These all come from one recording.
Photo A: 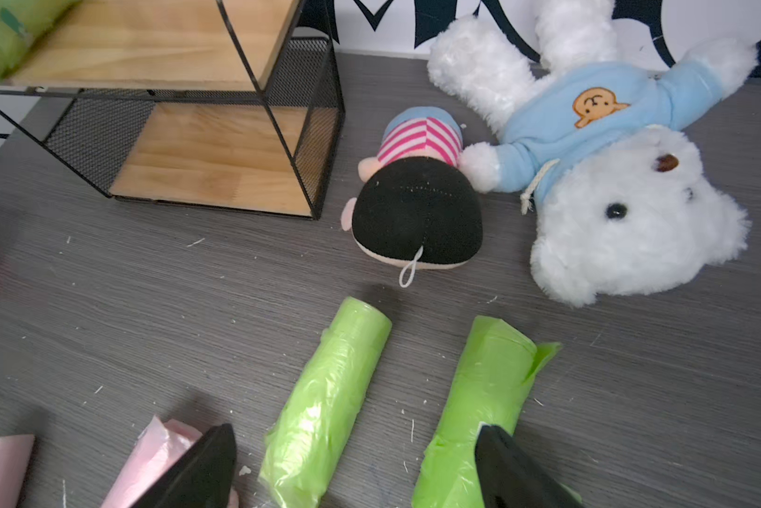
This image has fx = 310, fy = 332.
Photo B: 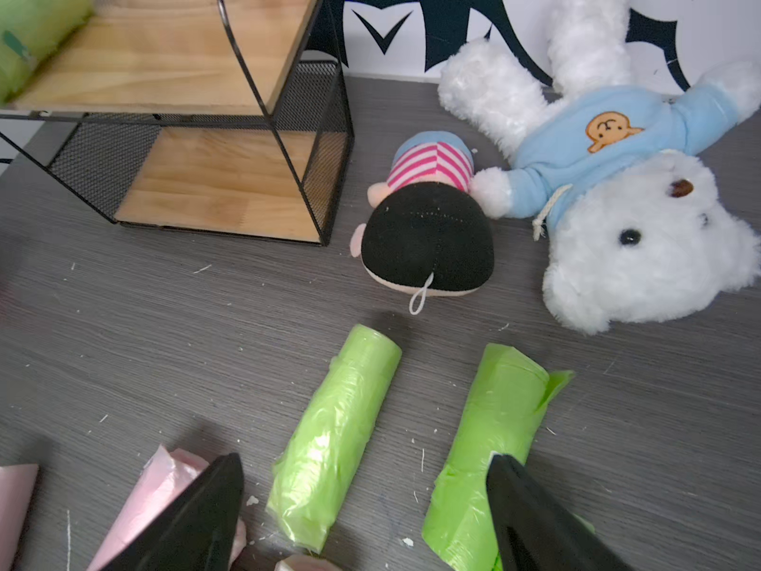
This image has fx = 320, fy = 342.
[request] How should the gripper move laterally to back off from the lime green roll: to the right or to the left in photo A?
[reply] right
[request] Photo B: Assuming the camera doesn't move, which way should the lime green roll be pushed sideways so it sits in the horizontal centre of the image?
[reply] right
